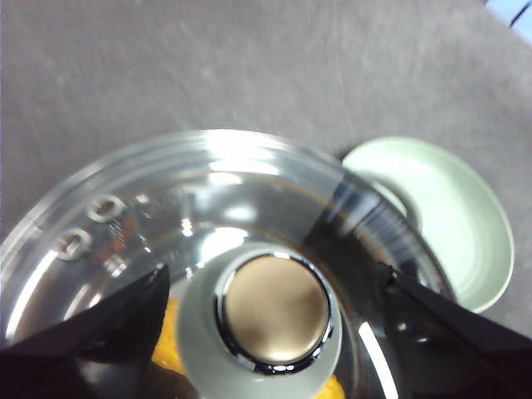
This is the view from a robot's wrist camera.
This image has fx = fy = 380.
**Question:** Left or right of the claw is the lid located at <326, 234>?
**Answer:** right

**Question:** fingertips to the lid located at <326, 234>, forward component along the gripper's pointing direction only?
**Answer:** 4.6 inches

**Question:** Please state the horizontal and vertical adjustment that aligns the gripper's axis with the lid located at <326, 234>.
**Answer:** 1.4 inches to the right, 1.6 inches down

